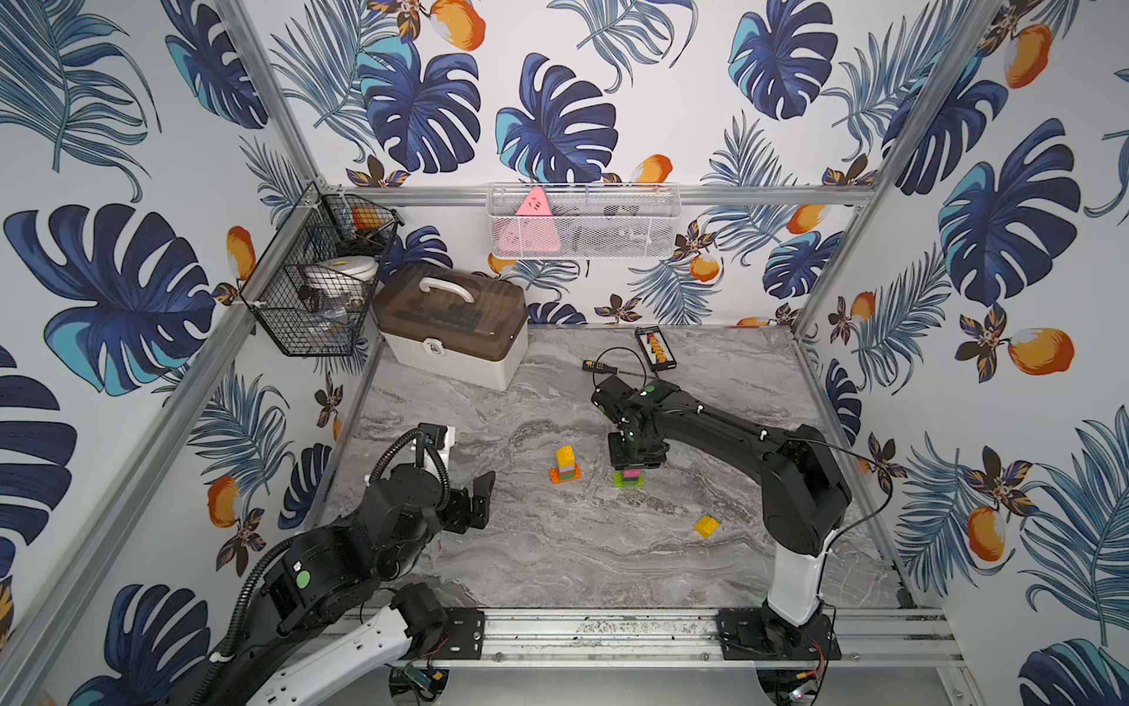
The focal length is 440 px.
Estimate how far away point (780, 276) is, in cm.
113.4
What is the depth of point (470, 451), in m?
0.990
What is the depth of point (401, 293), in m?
1.036
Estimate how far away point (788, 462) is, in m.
0.491
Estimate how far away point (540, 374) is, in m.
1.126
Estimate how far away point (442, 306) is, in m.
1.000
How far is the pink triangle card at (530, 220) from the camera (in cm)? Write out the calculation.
Real size: about 12.6 cm
Edges: (530, 189), (530, 252)
Size in pixels = 252 - 189 = 63 px
Depth = focal length * real size / size in pixels = 440 * 12.6 / 63 = 88.0 cm
